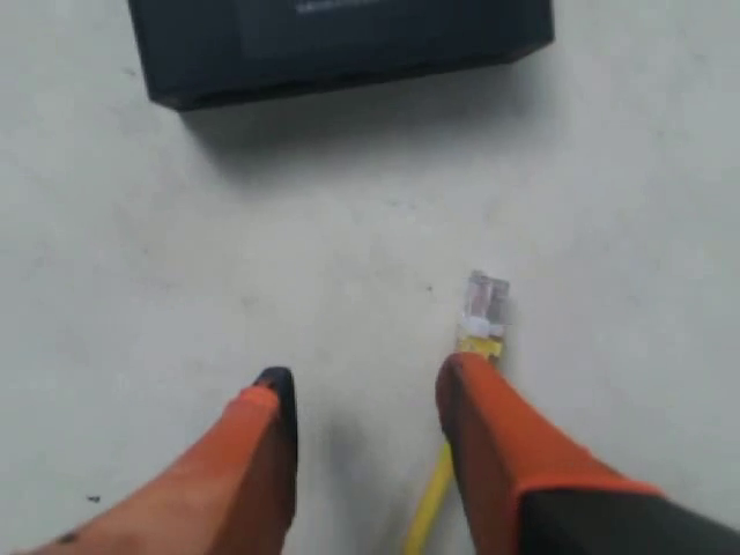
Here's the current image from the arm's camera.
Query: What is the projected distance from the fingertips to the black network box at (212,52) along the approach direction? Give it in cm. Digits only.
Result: 2.1
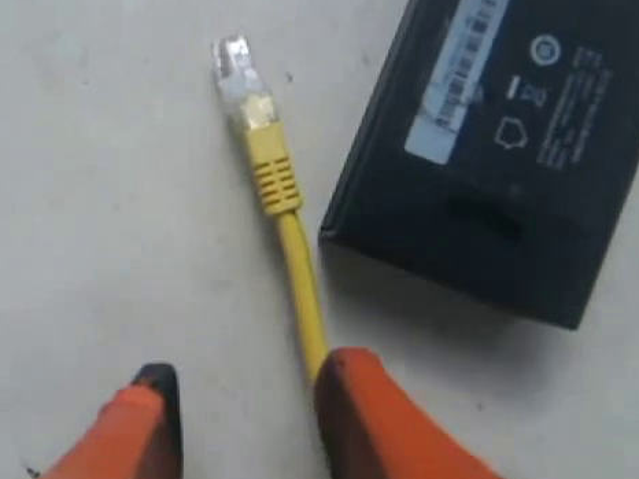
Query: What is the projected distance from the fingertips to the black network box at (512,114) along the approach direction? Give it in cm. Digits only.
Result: 3.8
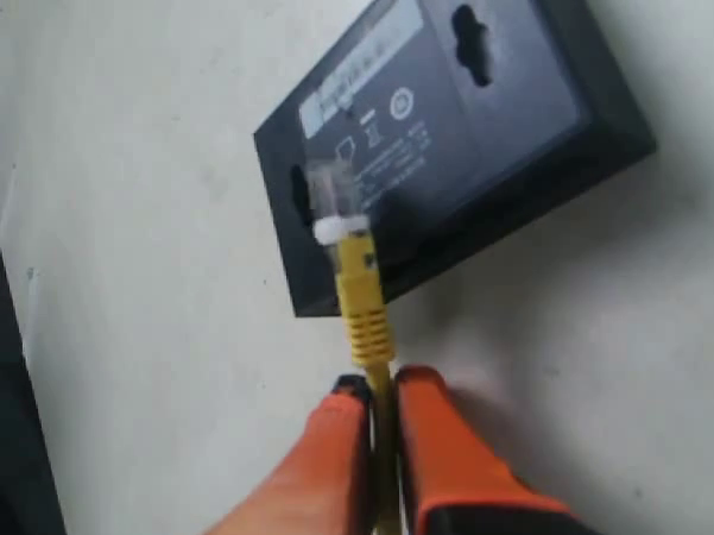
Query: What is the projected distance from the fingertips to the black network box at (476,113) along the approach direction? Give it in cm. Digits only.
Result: 0.6
